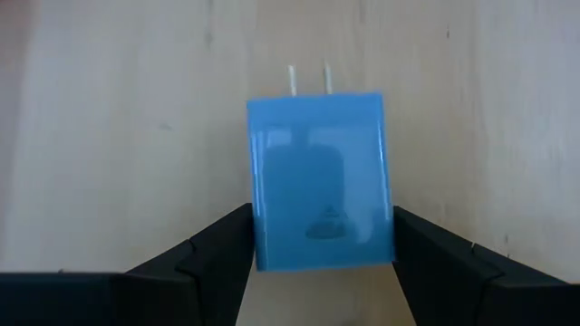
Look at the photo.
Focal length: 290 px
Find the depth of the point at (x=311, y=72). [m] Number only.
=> 0.123
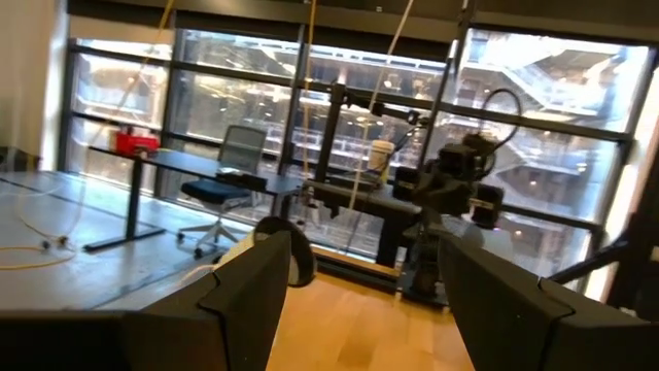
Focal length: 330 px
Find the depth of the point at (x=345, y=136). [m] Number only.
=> 3.382
